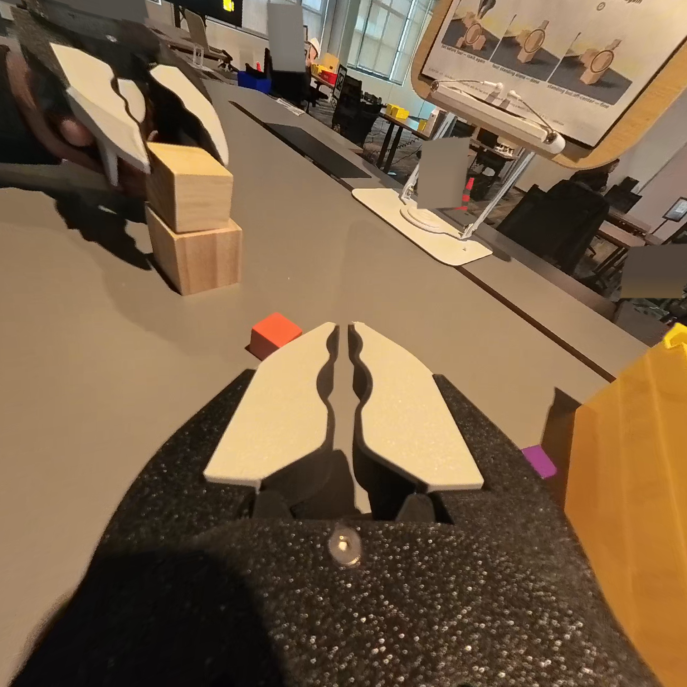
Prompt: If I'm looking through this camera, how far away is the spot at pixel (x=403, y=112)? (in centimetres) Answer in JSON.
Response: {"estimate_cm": 413.6}

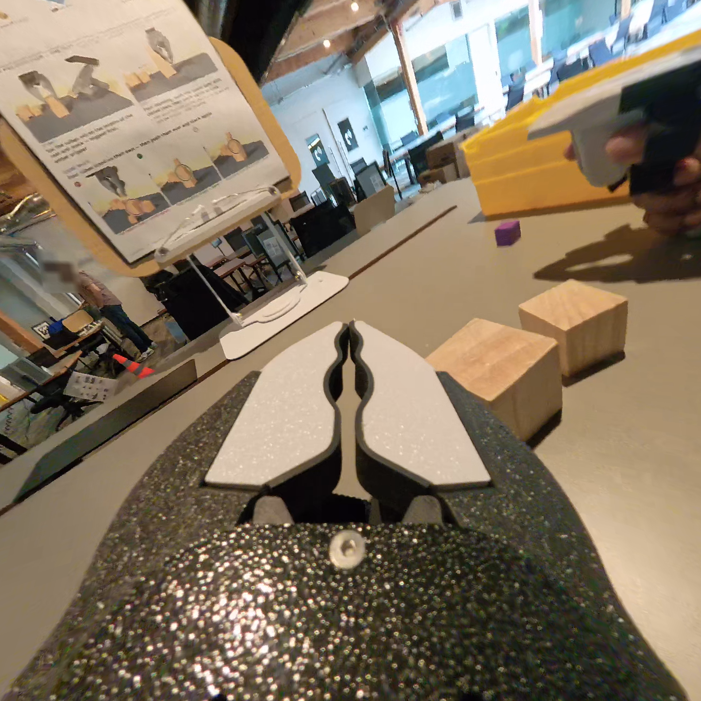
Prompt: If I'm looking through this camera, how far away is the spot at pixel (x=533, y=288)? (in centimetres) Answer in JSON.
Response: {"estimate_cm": 26.7}

